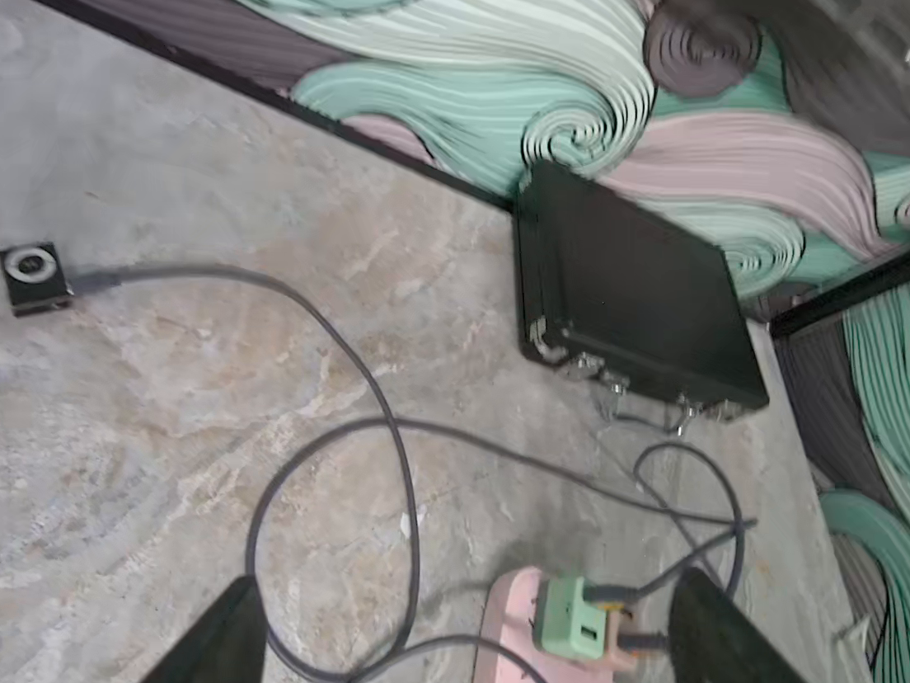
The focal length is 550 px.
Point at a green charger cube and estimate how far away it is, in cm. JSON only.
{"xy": [569, 622], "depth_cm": 34.7}
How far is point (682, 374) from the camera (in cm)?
54.3
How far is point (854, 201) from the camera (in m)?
0.671
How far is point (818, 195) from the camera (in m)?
0.662
